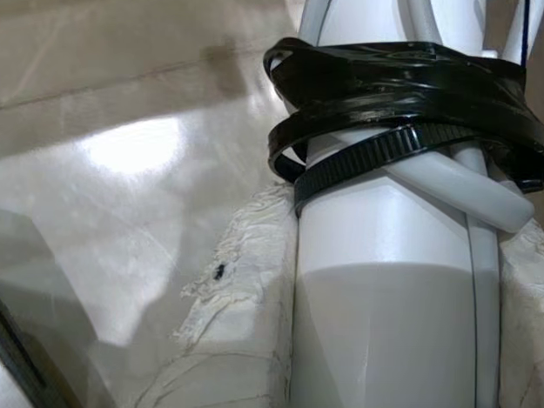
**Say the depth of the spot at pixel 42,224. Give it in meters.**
0.723 m

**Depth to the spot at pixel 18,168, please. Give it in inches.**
28.6 in

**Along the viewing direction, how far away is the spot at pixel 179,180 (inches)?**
29.3 in

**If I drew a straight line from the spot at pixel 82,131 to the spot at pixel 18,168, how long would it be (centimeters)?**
8.7 cm

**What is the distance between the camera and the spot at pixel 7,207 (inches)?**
28.4 in

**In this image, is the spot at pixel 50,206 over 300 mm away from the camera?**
yes

